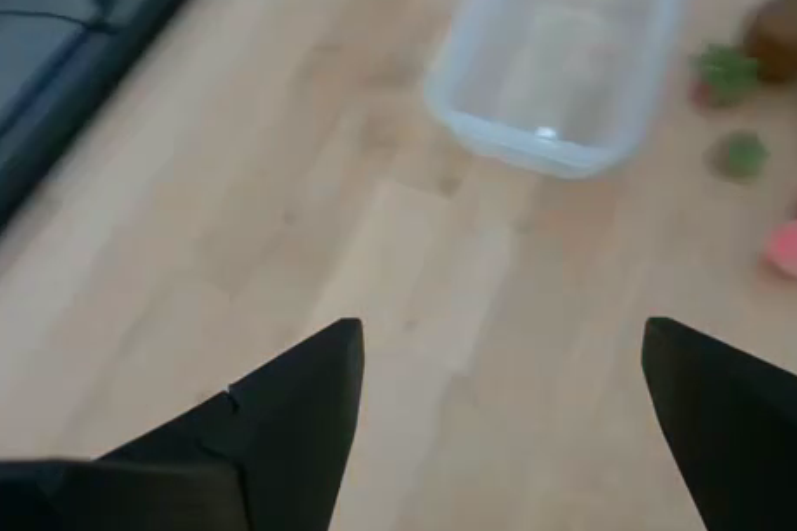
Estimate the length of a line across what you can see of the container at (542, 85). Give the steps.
True span: about 12.9 cm
Edges: (457, 15), (661, 78)
Apparent span = sqrt((661 - 457)^2 + (78 - 15)^2) = 214 px
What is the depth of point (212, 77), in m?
0.396
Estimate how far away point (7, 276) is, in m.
0.338
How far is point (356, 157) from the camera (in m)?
0.361
